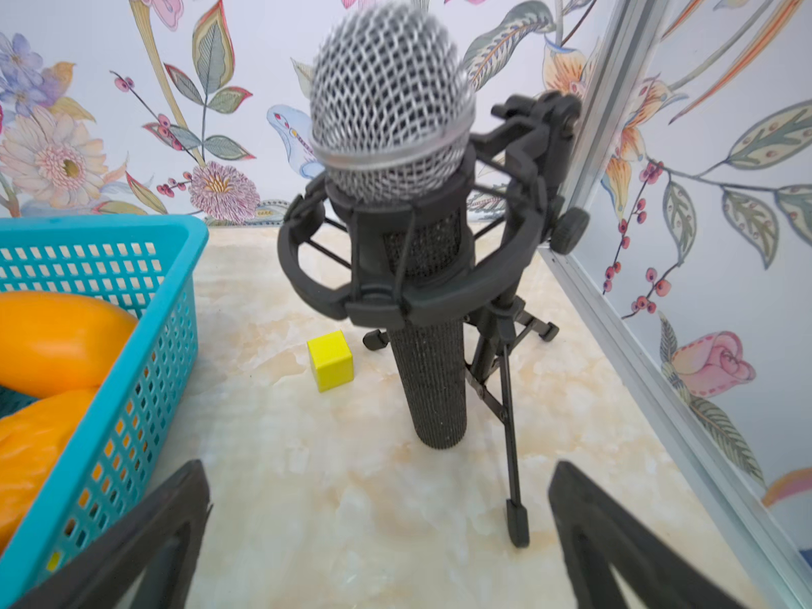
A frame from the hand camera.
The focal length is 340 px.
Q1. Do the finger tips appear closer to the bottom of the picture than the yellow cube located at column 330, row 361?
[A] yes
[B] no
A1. A

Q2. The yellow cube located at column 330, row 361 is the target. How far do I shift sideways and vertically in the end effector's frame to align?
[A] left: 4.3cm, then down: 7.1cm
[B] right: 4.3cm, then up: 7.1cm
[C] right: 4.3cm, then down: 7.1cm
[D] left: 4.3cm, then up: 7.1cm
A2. A

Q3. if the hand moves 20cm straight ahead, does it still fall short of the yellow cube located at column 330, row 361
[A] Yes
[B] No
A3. B

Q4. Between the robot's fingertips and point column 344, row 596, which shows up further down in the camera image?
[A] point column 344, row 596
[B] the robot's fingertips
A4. A

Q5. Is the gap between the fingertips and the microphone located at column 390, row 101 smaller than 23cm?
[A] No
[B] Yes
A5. B

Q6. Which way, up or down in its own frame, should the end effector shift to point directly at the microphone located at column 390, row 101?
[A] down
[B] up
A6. B

